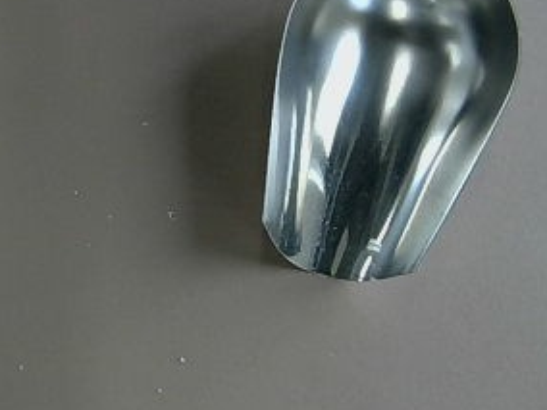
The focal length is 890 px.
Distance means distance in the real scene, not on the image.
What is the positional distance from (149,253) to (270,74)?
0.097 m

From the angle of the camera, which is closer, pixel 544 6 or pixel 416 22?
pixel 416 22

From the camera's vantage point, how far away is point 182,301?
1.276ft

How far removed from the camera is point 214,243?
15.45 inches

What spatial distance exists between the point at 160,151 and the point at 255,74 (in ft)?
0.181

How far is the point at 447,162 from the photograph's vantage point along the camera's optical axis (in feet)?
1.250

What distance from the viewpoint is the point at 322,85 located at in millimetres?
380

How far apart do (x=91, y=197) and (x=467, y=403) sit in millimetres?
186

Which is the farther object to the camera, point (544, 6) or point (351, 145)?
point (544, 6)

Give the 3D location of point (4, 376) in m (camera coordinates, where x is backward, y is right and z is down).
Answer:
(-0.378, -0.116, 0.074)

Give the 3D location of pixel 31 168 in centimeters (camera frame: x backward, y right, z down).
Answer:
(-38.7, -10.7, -1.6)

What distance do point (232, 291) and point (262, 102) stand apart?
0.280ft

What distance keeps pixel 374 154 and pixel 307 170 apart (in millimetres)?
29

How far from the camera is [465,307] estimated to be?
401 millimetres

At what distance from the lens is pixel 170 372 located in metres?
0.386

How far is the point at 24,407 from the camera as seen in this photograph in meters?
0.378

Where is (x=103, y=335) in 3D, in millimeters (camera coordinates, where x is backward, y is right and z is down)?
(-384, -74, 57)

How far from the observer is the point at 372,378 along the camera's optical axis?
39.5 cm

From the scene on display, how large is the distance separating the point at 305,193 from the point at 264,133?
0.036m

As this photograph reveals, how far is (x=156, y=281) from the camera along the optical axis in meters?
0.388
